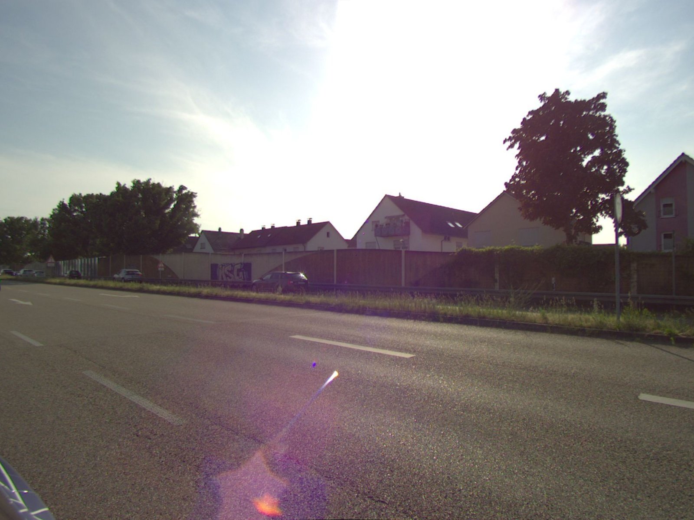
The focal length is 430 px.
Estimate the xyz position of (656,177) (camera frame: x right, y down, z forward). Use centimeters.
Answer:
(2474, -646, 3463)

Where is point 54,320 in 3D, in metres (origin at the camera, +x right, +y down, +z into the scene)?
(-8.05, 1.60, 11.91)

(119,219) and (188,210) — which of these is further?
(188,210)

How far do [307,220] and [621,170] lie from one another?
52238 millimetres

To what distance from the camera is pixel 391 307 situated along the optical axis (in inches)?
483

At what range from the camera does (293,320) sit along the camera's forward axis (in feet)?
35.2

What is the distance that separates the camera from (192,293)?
20330 mm

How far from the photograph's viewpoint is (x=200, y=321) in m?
10.7

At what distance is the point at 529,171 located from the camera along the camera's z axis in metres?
23.2

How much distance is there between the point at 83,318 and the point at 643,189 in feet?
130

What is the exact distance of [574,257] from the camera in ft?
63.5

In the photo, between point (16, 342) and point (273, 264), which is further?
point (273, 264)

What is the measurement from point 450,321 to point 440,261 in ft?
47.3

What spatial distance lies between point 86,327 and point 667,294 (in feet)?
61.5

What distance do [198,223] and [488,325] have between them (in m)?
69.2

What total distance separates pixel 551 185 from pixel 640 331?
16.2m

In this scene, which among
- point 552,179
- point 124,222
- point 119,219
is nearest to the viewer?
point 552,179

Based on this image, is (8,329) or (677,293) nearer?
(8,329)

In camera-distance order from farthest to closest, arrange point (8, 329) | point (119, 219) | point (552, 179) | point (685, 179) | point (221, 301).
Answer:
1. point (119, 219)
2. point (685, 179)
3. point (552, 179)
4. point (221, 301)
5. point (8, 329)

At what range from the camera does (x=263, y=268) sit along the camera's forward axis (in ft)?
120

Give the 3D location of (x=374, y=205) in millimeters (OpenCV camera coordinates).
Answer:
(3545, -6781, 55515)

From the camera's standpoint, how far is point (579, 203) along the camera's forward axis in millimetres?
24196

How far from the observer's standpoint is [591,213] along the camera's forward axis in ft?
81.4
